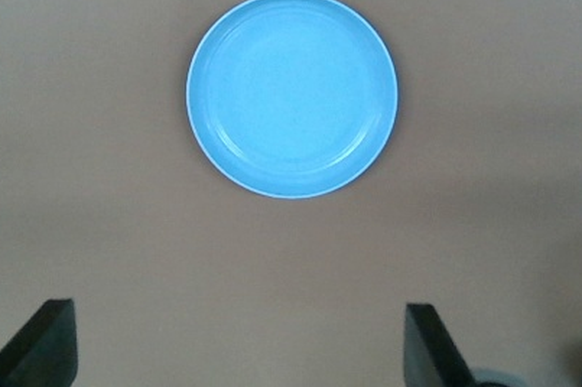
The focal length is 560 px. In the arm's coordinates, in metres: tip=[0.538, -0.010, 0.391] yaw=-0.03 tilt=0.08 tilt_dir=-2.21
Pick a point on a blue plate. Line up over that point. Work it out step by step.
Blue plate: at (292, 93)
Spot straight below the gripper: (285, 102)
Offset right in the picture ~ 0.007 m
Offset up in the picture ~ 0.009 m
Picture right, in the arm's axes = (cos(yaw), sin(yaw)) = (cos(-0.03), sin(-0.03)) = (1.000, -0.030)
Picture up, in the arm's axes = (-sin(yaw), cos(yaw)) = (0.030, 1.000)
Move = offset right * picture right + offset up * picture up = 0.007 * (1.000, -0.030) + 0.009 * (0.030, 1.000) = (0.007, 0.009) m
Target = tip + move = (0.538, -0.010) + (0.007, 0.009) = (0.545, -0.001) m
Length of the move = sqrt(0.007**2 + 0.009**2) = 0.011 m
Lined up to begin with (within 0.02 m)? 0.011 < 0.02, so yes
